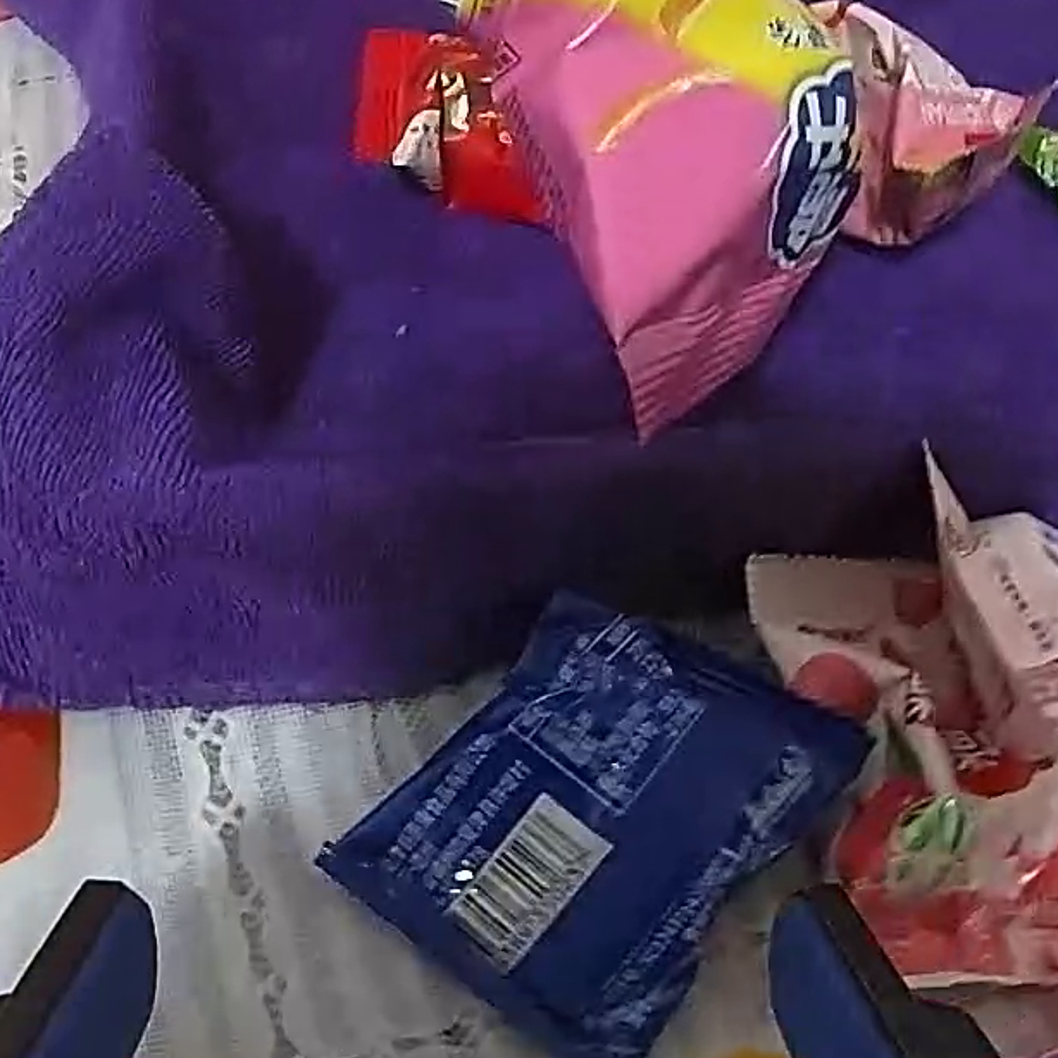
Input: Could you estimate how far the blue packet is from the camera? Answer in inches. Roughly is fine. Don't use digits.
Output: six inches
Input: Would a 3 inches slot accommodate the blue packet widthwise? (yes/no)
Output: yes
